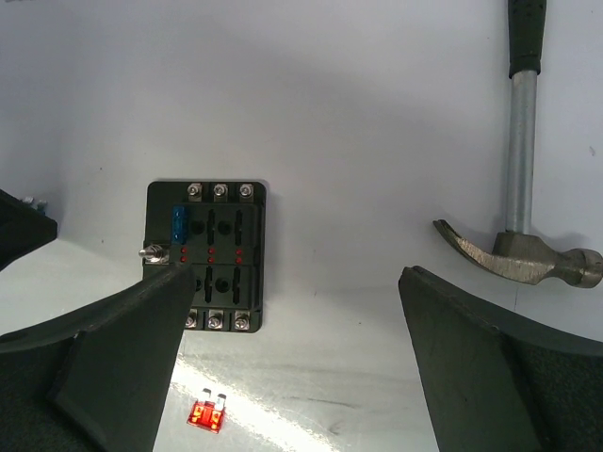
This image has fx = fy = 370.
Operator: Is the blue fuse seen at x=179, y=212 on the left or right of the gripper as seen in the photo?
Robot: left
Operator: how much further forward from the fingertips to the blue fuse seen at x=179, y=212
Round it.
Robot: 2 in
